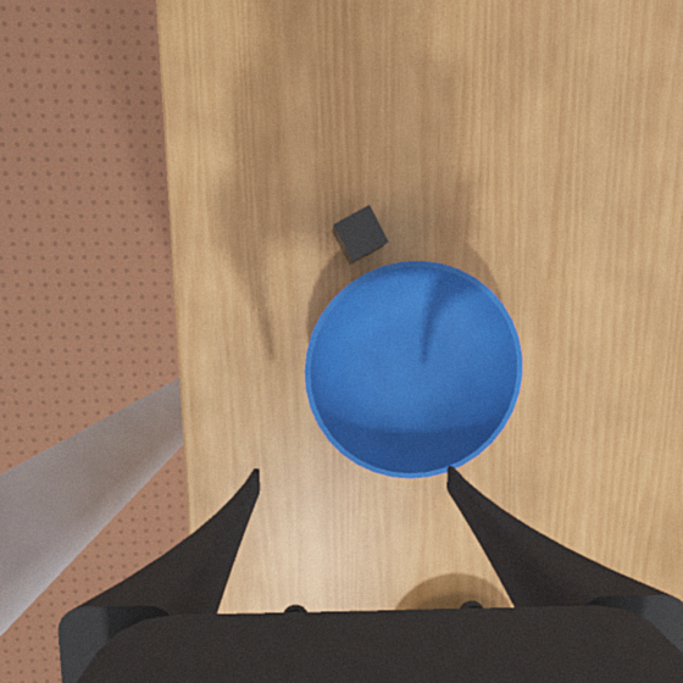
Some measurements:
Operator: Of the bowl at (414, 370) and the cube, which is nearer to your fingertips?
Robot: It's the bowl that's closer.
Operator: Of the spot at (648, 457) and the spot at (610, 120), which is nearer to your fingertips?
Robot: It's the spot at (648, 457) that's closer.
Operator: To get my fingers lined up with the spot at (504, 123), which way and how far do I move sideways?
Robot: My estimate is 9.1 centimeters right.
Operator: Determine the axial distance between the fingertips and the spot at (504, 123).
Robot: Estimated 6.5 centimeters.
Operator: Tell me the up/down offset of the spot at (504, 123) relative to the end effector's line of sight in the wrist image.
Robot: Nudge it 18.2 centimeters up.
